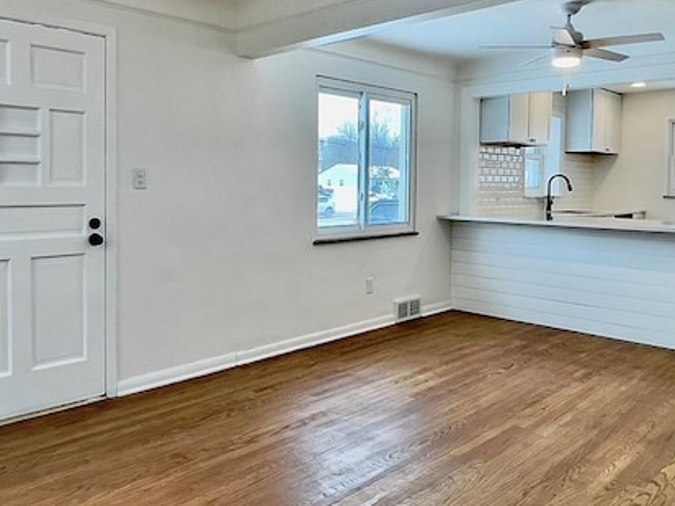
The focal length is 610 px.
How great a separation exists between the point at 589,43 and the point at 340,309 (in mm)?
2637

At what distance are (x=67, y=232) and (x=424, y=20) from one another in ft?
7.32

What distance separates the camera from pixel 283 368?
420 centimetres

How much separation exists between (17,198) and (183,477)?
64.7 inches

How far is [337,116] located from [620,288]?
8.81 feet

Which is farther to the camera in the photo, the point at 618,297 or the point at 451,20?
the point at 618,297

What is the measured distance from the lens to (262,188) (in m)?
4.26

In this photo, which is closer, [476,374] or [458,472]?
[458,472]

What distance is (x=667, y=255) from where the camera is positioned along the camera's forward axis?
15.9ft

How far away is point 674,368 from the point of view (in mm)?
4390

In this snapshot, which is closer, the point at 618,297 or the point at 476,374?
the point at 476,374

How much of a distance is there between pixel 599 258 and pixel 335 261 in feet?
7.26

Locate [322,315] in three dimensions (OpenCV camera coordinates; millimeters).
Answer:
(-121, 482, 4824)

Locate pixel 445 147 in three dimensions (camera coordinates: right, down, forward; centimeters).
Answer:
(104, -103, 590)

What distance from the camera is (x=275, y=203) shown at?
4.37 meters

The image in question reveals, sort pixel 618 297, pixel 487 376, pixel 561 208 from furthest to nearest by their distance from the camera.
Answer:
pixel 561 208 → pixel 618 297 → pixel 487 376

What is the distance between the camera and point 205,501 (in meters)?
2.46

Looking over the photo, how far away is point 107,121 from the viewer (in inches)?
132

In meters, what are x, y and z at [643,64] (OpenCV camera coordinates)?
(2.42, -1.51, 4.85)

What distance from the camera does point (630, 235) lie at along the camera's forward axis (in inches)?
198

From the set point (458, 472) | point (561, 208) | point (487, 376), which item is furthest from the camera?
point (561, 208)

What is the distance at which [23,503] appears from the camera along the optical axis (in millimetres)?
2400

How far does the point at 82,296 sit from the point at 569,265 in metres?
3.97
